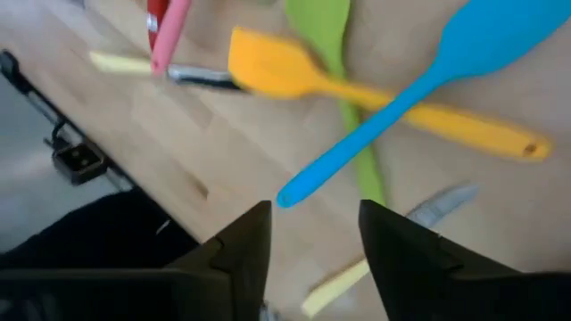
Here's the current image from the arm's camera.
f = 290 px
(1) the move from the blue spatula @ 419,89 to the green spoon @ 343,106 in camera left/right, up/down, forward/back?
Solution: Left: 3.7 cm, down: 0.3 cm, forward: 3.5 cm.
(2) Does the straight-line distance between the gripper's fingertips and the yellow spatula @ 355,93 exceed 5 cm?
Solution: Yep.
